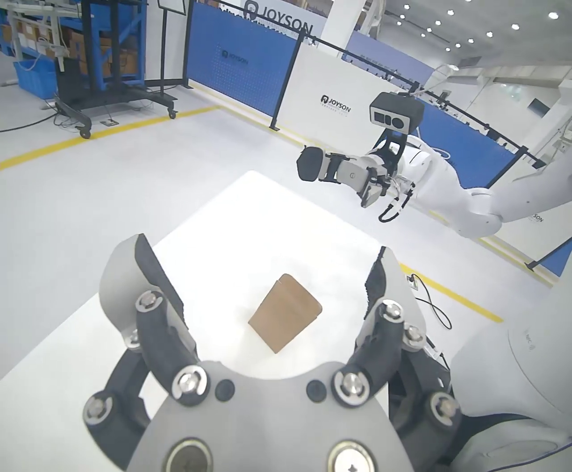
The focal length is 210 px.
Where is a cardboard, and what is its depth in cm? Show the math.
Position in the image: (288, 307)
Endpoints: (266, 295), (300, 331)
Span in pixels = √((300 − 266)² + (331 − 295)²) = 50 px
Physical span ≈ 7.9 cm
Distance from the camera = focal length × physical span ÷ span in pixels = 210 × 7.9 ÷ 50 = 33.2 cm
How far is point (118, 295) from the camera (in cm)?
7.9
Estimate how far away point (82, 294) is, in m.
0.890
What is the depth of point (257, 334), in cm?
41.8
